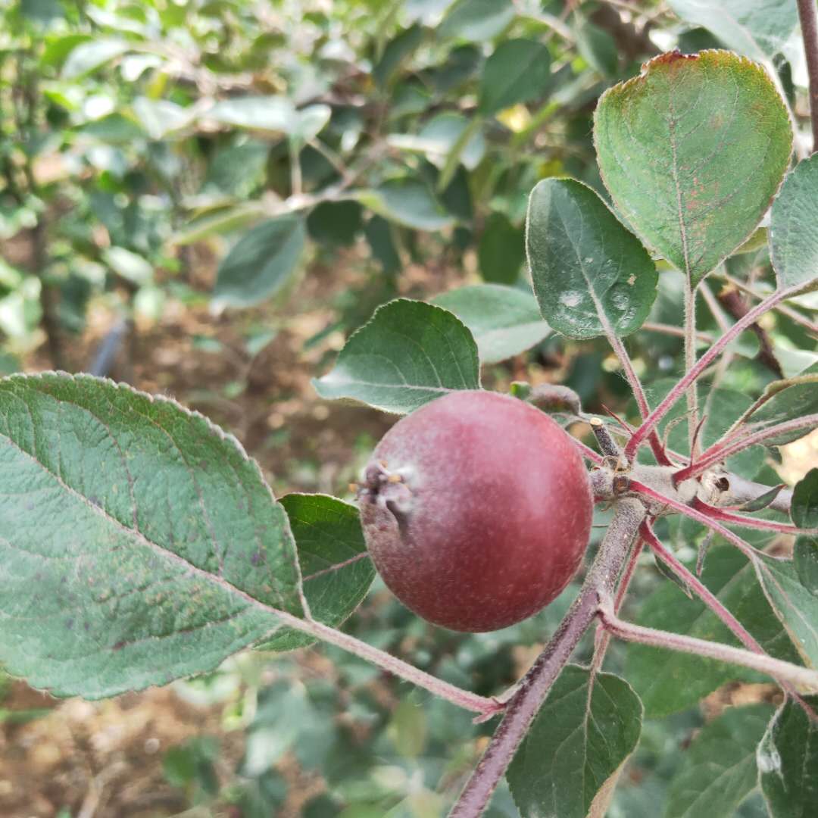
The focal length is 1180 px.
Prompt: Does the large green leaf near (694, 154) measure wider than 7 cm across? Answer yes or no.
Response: no

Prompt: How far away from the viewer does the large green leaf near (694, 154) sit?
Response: roughly 19.0 cm

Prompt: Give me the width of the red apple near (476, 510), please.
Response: roughly 3.2 cm

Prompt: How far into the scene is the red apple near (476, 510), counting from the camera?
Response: roughly 15.4 cm

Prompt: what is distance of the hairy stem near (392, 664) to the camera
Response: roughly 16.7 cm

